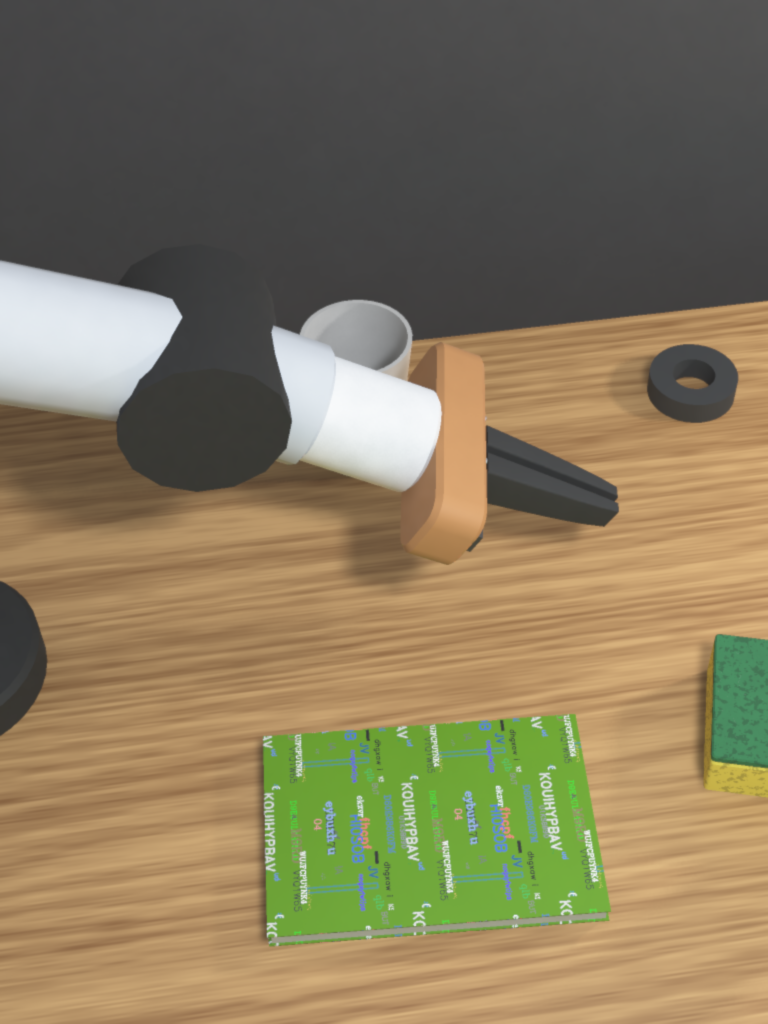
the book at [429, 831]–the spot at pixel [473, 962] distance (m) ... 0.081
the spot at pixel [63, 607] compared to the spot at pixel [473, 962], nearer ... spot at pixel [473, 962]
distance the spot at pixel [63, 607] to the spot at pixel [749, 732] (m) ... 0.460
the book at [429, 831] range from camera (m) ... 0.897
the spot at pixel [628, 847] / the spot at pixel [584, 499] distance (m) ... 0.213
